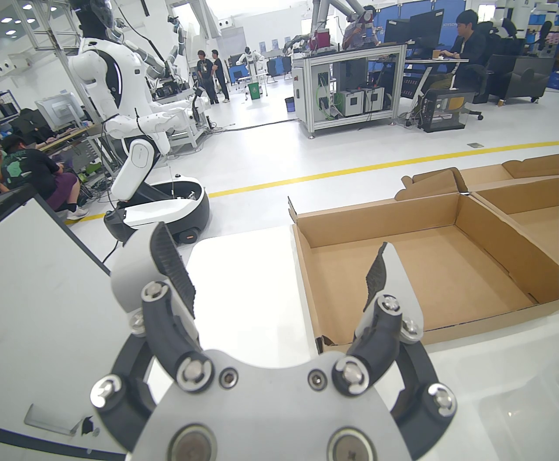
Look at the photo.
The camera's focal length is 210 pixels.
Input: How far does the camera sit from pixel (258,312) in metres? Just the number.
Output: 0.34
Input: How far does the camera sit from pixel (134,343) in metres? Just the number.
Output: 0.08
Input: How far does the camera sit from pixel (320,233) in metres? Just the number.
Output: 0.40
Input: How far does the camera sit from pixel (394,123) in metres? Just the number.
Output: 2.82
